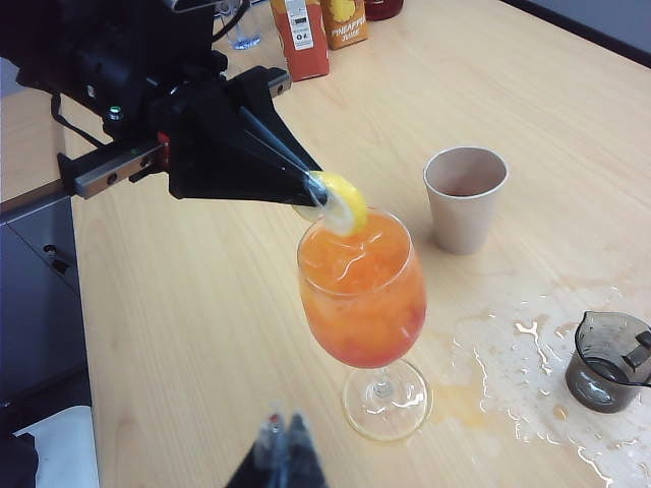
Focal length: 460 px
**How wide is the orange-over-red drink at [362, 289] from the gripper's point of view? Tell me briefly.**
68mm or so.

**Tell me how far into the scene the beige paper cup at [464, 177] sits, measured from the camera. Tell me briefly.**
I'd estimate 475mm.

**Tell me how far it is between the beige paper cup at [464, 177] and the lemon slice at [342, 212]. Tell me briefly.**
Close to 265mm.

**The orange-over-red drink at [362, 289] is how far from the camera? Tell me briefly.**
Roughly 240mm.

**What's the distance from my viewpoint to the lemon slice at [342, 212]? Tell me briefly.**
The lemon slice at [342, 212] sits about 250mm away.

